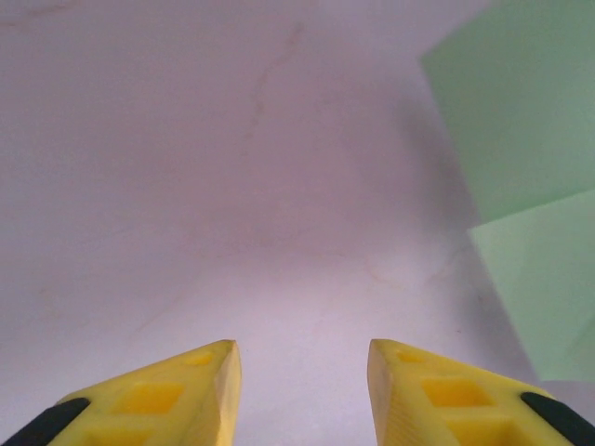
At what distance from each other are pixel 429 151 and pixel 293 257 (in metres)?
0.12

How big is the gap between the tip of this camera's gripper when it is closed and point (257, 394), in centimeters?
11.1

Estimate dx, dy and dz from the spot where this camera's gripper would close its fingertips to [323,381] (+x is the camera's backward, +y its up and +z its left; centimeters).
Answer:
(-10.7, -5.3, -1.3)

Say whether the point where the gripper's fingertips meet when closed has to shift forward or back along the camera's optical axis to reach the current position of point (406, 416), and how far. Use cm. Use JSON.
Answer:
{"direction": "back", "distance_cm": 3.1}

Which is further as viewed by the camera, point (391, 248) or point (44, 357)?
point (391, 248)

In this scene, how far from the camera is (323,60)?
0.770ft

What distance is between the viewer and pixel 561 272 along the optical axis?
18.2 centimetres

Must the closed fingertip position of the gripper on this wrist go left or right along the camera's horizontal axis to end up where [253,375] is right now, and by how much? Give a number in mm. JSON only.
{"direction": "left", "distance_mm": 25}

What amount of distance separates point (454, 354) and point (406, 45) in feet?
0.70

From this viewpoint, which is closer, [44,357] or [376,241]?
[44,357]

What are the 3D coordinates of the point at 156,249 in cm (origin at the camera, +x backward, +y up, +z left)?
(-18.3, -1.4, 7.1)

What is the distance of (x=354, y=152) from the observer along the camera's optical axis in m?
0.23

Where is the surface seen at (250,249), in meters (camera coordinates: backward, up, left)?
(-0.199, -0.015, 0.026)

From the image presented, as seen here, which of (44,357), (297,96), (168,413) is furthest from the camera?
(297,96)

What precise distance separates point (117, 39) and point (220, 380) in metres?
0.19

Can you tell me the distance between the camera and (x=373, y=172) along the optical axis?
0.23 m

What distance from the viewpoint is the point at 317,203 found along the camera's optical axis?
0.712ft

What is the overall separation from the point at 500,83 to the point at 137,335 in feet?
0.73

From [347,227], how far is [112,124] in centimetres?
14.0

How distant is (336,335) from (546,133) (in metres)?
0.15

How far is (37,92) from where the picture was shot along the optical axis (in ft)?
0.58

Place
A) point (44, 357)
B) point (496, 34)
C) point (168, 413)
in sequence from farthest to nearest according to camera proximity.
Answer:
point (496, 34), point (44, 357), point (168, 413)

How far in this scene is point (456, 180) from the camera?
25.5cm

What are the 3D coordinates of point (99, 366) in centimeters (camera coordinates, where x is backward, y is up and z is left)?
(-16.7, -6.6, 9.2)

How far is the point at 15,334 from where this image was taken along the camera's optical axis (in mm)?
159

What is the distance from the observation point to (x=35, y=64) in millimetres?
179

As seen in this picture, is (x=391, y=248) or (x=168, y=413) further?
(x=391, y=248)
